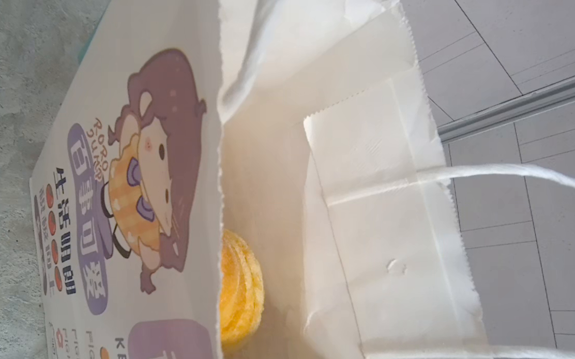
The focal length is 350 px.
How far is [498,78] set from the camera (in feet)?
2.559

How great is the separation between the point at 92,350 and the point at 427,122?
8.35 inches

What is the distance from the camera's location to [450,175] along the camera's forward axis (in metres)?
0.198

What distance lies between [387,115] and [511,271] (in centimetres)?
75.9

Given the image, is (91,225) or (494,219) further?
(494,219)

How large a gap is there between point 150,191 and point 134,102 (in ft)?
0.107

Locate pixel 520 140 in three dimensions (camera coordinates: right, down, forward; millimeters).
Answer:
(488, -72, 873)

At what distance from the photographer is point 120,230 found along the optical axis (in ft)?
0.451

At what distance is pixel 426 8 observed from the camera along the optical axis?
2.070 feet

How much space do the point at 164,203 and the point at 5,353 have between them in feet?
0.765

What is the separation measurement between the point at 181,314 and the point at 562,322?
0.858 m

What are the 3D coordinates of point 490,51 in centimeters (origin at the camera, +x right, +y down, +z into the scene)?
(34.7, -20.6, 72.0)

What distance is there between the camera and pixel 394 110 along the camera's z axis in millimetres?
205

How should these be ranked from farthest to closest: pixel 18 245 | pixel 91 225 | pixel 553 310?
pixel 553 310 → pixel 18 245 → pixel 91 225

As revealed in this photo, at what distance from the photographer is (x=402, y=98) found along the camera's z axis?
0.201 metres

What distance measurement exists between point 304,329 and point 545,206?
0.766 m

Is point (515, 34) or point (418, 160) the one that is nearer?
point (418, 160)

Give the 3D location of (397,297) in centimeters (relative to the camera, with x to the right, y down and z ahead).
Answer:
(6.0, 6.4, 20.8)

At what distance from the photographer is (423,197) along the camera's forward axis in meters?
0.203

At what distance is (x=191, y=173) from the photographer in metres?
0.100

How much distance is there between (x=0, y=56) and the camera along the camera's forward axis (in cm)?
26.8

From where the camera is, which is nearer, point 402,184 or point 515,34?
point 402,184

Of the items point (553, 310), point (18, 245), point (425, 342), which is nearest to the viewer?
point (425, 342)
